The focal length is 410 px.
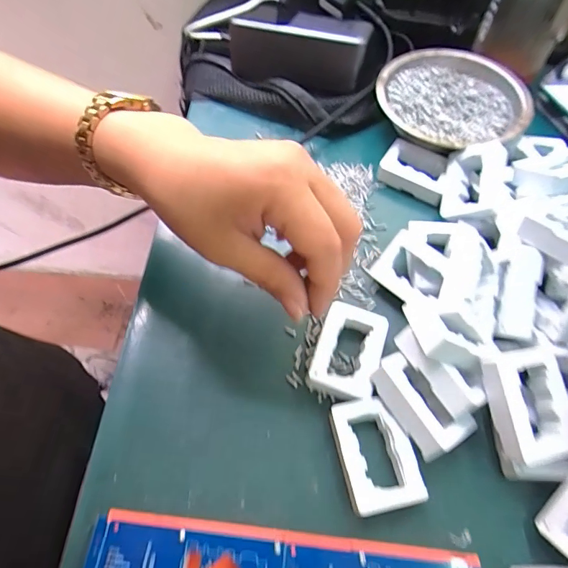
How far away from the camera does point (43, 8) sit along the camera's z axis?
22.34 inches

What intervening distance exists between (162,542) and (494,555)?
0.17 metres

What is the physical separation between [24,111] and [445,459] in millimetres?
329

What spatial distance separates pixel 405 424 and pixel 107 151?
0.731ft

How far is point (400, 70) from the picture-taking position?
37.2 centimetres

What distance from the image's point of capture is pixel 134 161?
0.21 m

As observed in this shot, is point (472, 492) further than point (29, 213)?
No

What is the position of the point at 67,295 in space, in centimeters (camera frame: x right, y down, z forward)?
(-63.2, 3.3, 120.7)

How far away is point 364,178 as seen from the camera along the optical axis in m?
0.35

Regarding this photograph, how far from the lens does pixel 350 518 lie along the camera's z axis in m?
0.23

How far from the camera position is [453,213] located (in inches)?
12.40

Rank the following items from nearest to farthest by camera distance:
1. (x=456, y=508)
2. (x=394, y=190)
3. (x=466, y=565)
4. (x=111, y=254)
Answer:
(x=466, y=565)
(x=456, y=508)
(x=394, y=190)
(x=111, y=254)

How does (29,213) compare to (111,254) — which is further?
(111,254)

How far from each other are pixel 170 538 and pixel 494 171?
326 millimetres

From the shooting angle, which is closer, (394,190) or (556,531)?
(556,531)

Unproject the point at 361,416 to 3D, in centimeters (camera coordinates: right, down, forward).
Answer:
(4.5, 7.7, 23.9)

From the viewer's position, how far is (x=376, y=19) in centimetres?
38.4

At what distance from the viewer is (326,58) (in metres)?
0.39

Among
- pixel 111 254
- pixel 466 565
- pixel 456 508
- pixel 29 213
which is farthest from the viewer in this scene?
pixel 111 254

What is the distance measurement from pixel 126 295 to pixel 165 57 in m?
0.78

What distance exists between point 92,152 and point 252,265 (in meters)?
0.11

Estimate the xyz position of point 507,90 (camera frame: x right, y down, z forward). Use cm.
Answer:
(19.8, -17.2, 36.7)

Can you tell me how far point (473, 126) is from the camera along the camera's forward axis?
0.35 meters
